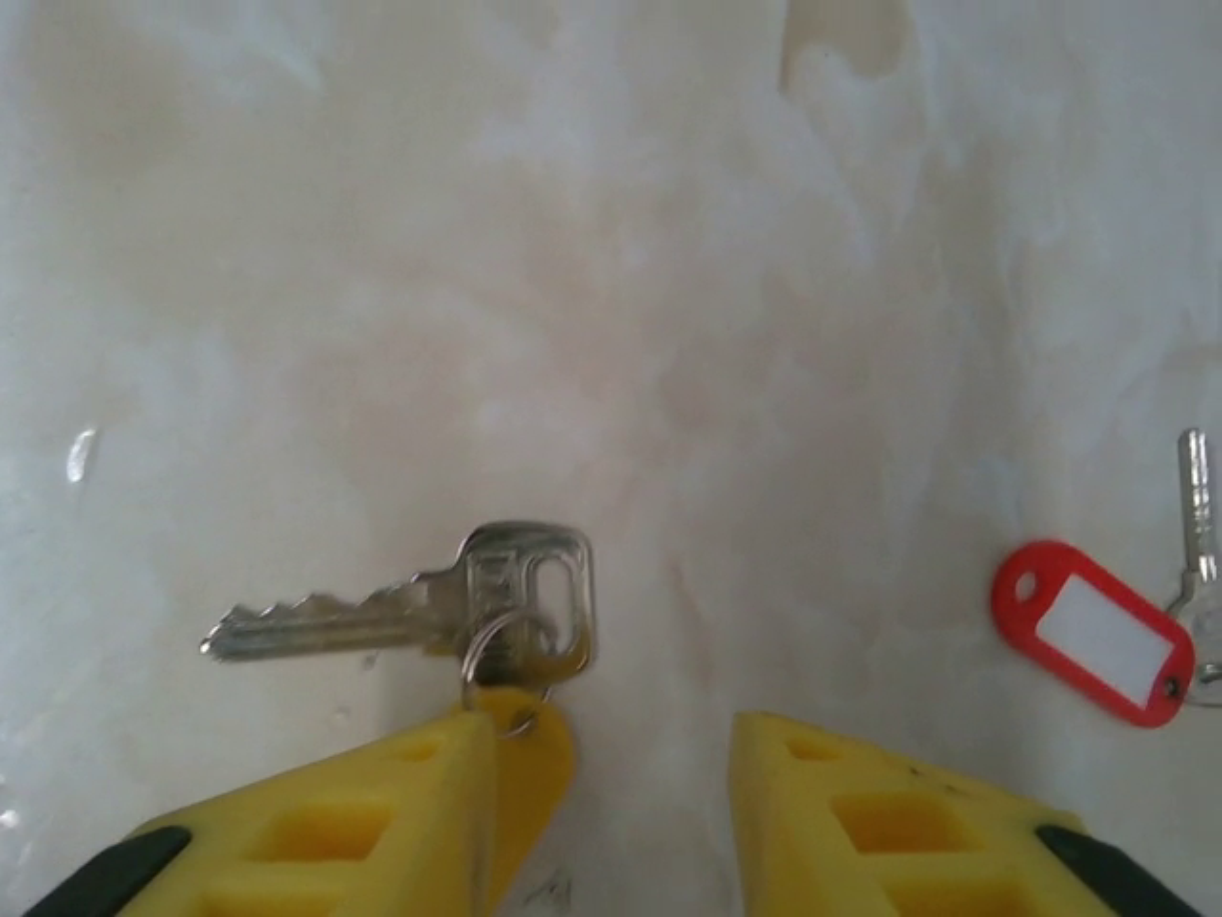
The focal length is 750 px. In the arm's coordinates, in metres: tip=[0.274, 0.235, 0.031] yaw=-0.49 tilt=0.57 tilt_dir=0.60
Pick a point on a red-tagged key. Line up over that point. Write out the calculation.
Red-tagged key: pixel (1062, 610)
Going straight down, the gripper lands at: (574, 705)
Gap right in the picture ≈ 0.091 m
Gap up in the picture ≈ 0.011 m
Picture right, in the arm's axes = (cos(yaw), sin(yaw)) = (cos(-0.49), sin(-0.49)) = (0.882, -0.471)
Picture up, in the arm's axes = (-sin(yaw), cos(yaw)) = (0.471, 0.882)
Move = gap right · picture right + gap up · picture up = 0.091 · (0.882, -0.471) + 0.011 · (0.471, 0.882) = (0.085, -0.033) m
Target = tip + move = (0.274, 0.235) + (0.085, -0.033) = (0.359, 0.202) m
Distance to move = √(0.085² + (-0.033)²) = 0.091 m
Lined up to begin with (within 0.02 m)? 0.091 ≥ 0.02, so no
